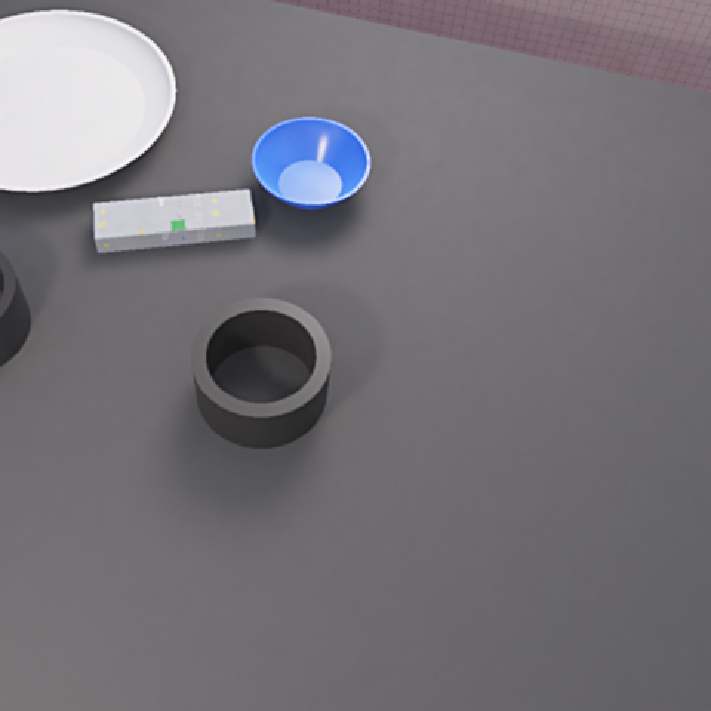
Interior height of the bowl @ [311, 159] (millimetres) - 29 millimeters
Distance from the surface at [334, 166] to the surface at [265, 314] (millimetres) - 192 millimeters
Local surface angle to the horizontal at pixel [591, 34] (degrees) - 90 degrees
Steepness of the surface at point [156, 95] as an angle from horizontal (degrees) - 28 degrees
